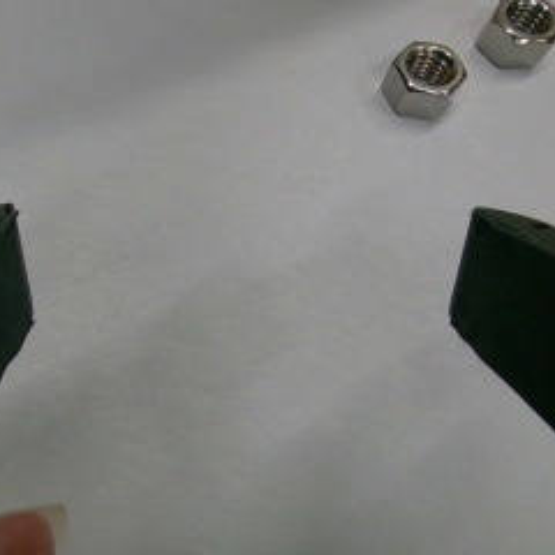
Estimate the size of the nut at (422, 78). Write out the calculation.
Real size ~ 2.4 cm
Edges: (400, 114), (444, 46)
Size in the image = sqrt((444 - 400)**2 + (114 - 46)**2) = 81 px
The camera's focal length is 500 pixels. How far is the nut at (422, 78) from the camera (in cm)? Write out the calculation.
Depth = focal length * real size / size in the image = 500 * 2.4 / 81 = 14.8 cm
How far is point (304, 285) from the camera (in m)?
0.141
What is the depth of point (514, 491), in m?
0.122
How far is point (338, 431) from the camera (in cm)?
12.6
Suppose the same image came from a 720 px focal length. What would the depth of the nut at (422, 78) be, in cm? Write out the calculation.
Depth = focal length * real size / size in the image = 720 * 2.4 / 81 = 21.3 cm
